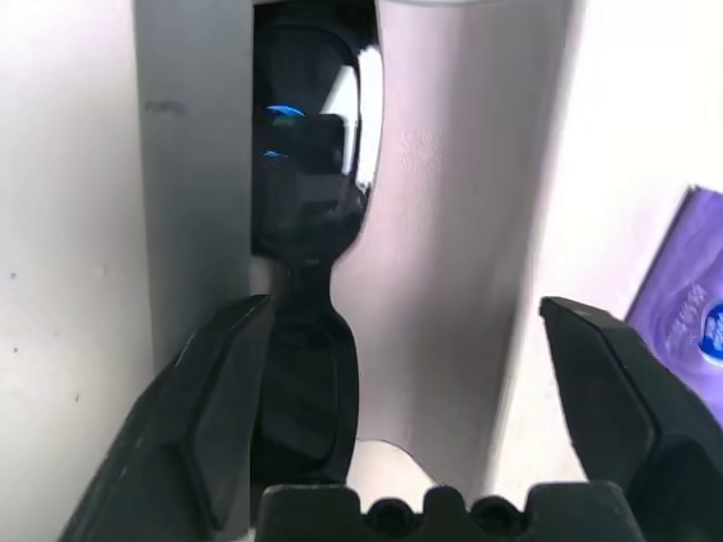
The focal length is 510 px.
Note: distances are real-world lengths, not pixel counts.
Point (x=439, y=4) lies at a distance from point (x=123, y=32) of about 9 cm.
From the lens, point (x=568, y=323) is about 11 cm away.
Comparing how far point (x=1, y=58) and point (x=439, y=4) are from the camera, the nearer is point (x=1, y=58).
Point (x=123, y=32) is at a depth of 11 cm.
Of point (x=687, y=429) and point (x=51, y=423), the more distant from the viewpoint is point (x=51, y=423).
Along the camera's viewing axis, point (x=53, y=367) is 13 cm out.
